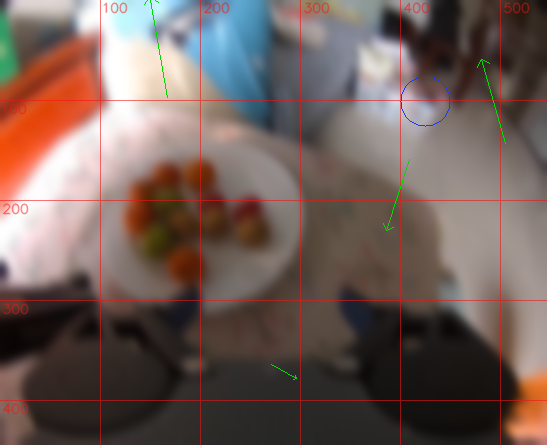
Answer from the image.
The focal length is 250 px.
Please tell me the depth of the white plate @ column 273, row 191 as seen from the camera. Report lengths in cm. 26.0 cm
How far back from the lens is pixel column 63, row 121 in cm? 30.3 cm
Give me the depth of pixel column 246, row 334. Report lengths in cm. 19.5 cm
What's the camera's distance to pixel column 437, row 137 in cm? 101.5 cm
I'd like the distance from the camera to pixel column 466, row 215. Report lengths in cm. 73.8 cm
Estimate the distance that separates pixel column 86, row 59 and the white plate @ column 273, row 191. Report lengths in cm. 41.7 cm
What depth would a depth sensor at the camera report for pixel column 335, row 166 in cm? 29.8 cm
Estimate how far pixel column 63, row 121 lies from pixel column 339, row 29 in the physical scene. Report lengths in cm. 103.1 cm
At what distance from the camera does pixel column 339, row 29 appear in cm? 78.1 cm
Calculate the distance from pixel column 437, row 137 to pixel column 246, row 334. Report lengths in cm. 131.1 cm
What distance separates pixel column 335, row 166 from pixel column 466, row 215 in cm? 78.8 cm
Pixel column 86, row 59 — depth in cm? 28.1 cm
